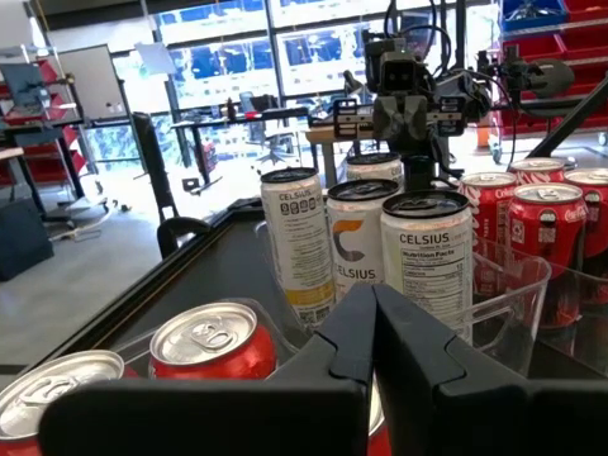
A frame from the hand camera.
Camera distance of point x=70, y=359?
0.246 m
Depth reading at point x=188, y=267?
0.648 m
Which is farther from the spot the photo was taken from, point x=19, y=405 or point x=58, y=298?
Point x=58, y=298
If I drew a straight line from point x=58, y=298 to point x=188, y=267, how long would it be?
2.418 m
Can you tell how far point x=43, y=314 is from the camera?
2.469 m
